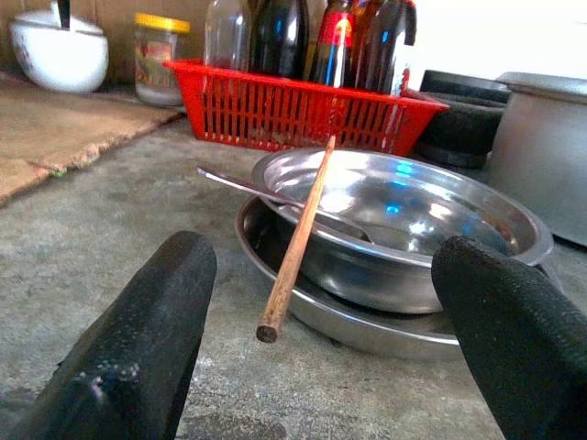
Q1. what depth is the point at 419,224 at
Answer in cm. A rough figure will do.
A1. Roughly 25 cm from the viewpoint.

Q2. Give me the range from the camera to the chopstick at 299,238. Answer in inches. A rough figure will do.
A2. I'd say 5 in.

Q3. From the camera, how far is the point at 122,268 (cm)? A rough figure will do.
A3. It's 20 cm away.

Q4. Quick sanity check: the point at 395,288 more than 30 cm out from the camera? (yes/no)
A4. no

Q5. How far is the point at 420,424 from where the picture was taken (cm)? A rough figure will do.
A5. It's roughly 14 cm from the lens.

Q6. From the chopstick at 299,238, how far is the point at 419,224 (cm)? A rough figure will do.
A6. Roughly 15 cm.

